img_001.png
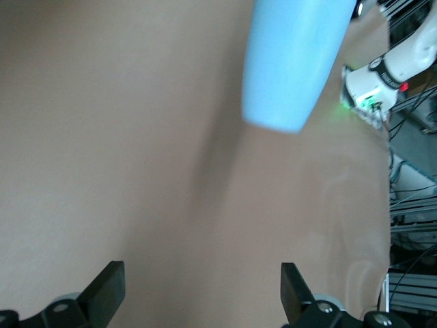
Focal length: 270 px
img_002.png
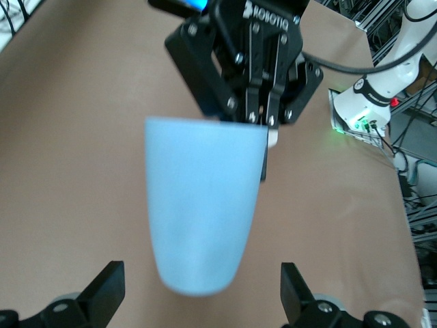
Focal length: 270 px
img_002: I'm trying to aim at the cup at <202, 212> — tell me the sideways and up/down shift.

left 0.1 centimetres / up 3.5 centimetres

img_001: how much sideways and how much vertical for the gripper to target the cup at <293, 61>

right 5.6 centimetres / up 12.8 centimetres

